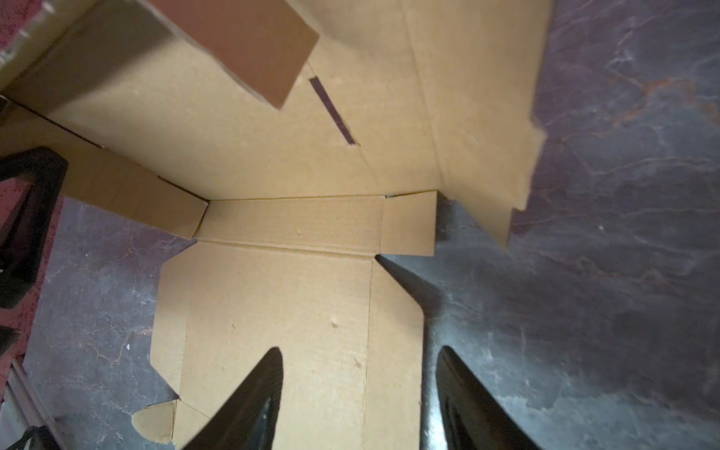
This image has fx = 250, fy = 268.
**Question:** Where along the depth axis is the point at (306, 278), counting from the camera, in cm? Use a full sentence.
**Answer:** The estimated depth of the point at (306, 278) from the camera is 19.0 centimeters.

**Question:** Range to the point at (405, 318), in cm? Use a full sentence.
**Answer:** From where the picture was taken, the point at (405, 318) is about 15.4 centimeters away.

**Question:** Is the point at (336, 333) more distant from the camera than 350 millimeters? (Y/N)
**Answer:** N

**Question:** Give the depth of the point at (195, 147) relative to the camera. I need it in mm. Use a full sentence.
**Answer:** The z-distance from the camera to the point at (195, 147) is 160 millimeters.

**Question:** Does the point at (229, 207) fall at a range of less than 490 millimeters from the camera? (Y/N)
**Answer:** Y

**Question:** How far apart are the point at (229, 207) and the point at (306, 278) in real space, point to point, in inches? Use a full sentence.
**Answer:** The direct distance between the point at (229, 207) and the point at (306, 278) works out to 4.4 inches.

